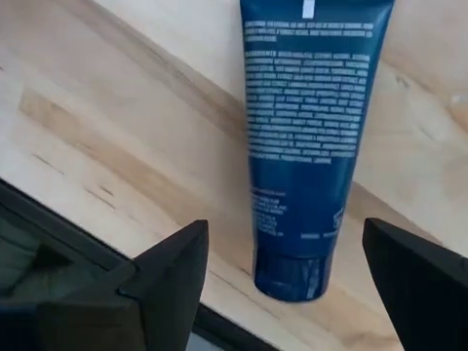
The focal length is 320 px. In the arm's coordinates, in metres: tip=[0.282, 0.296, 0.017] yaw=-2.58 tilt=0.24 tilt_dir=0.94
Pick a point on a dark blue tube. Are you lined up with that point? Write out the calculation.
Dark blue tube: at (309, 127)
Where the gripper would land: (292, 230)
Offset right in the image: about 0.003 m
Offset up in the image: about 0.035 m
Image right, in the arm's axes = (cos(yaw), sin(yaw)) = (cos(-2.58), sin(-2.58)) = (-0.846, -0.533)
Image up, in the arm's axes = (-sin(yaw), cos(yaw)) = (0.533, -0.846)
Move = offset right * image right + offset up * image up = 0.003 * (-0.846, -0.533) + 0.035 * (0.533, -0.846) = (0.016, -0.031) m
New position = tip + move = (0.282, 0.296) + (0.016, -0.031) = (0.298, 0.265) m
Length of the move = sqrt(0.016^2 + (-0.031)^2) = 0.035 m
Lined up (within 0.02 m)? 0.035 >= 0.02, so no
